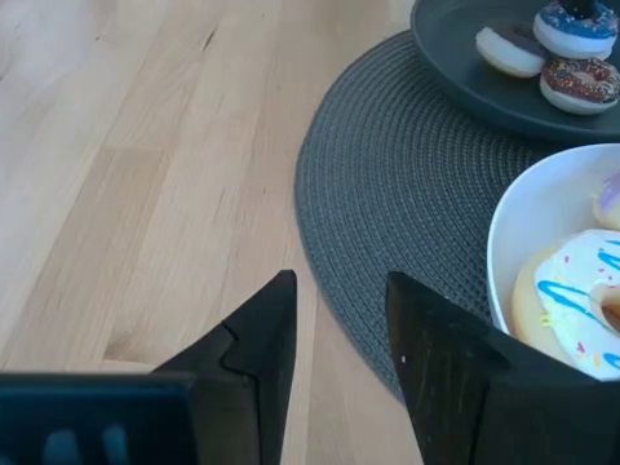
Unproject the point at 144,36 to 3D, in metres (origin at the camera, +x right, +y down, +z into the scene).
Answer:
(-0.129, -0.152, 0.323)

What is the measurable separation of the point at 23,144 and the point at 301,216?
0.180 meters

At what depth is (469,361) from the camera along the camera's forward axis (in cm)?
6.6

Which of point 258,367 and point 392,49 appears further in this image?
point 392,49

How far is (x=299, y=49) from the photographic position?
1.045 ft

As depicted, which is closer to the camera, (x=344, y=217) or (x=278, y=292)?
(x=278, y=292)

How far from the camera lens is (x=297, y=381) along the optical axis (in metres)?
0.180

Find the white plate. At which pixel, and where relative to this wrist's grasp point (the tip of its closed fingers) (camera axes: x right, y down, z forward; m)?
(503, 246), offset (0.086, -0.012, 0.099)

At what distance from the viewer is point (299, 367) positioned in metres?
0.183

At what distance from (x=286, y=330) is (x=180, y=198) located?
0.173 metres

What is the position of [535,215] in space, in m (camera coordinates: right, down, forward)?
(0.119, -0.009, 0.223)

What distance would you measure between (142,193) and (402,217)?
14.6 centimetres

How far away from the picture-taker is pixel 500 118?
25.5cm

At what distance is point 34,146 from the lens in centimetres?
25.4

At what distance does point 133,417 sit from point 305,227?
0.192 meters

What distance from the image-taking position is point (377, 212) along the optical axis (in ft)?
0.761

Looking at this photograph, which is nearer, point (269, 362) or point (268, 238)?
point (269, 362)

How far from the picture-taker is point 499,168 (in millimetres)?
253
